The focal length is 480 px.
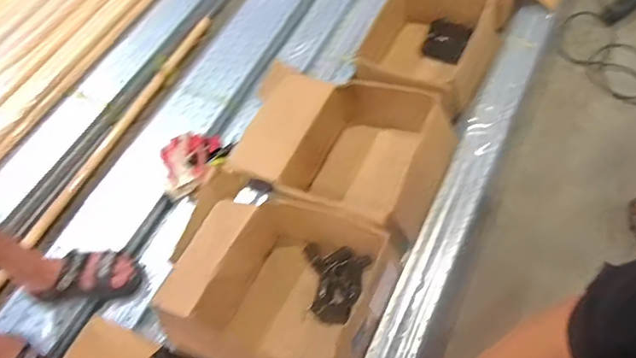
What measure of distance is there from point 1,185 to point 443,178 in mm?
1113

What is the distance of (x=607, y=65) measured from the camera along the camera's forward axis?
1.310 meters

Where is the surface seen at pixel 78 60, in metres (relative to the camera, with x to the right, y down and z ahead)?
(-0.869, -0.432, 1.987)

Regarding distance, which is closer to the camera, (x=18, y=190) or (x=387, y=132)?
(x=387, y=132)

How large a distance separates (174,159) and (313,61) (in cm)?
47.6

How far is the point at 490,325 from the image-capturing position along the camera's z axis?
0.994m

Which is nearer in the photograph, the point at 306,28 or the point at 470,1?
the point at 470,1

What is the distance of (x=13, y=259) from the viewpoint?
102.3 centimetres

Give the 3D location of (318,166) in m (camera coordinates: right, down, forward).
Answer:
(0.007, -0.027, 1.113)

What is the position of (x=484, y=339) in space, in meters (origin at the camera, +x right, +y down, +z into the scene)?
(0.366, 0.353, 0.985)

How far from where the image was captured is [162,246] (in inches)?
47.09

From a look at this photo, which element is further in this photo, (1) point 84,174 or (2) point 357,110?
(1) point 84,174

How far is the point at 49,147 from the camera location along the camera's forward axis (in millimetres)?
1434

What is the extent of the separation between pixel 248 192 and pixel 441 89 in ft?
1.624

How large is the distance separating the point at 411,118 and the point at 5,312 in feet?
3.216

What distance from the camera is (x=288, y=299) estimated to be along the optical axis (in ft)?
3.383

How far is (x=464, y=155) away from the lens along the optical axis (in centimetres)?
105.7

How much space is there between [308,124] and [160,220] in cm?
43.1

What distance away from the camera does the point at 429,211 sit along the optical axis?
3.293 feet

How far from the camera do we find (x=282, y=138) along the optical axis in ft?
3.609

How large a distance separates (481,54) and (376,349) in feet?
2.501

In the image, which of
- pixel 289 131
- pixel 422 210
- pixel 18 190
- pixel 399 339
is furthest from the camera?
pixel 18 190

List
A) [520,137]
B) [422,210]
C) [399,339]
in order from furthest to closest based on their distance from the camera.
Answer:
[520,137] > [422,210] > [399,339]
